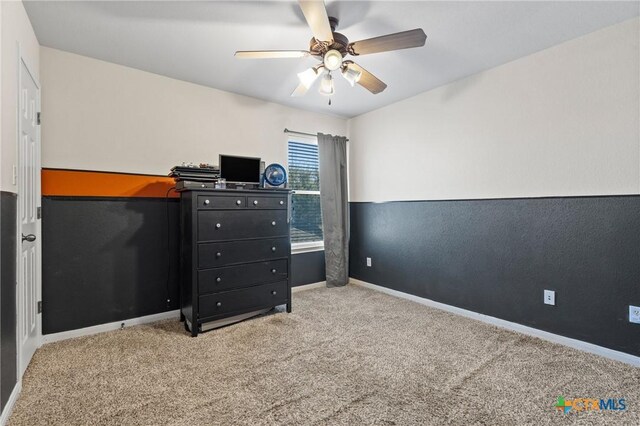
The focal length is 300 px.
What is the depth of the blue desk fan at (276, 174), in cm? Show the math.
Edge pixels: (263, 174), (287, 174)
Physical size: about 26.2 cm
Size in the image = 287 - 263 = 24 px
Depth = focal length * physical size / size in the image = 300 * 26.2 / 24 = 327.5 cm
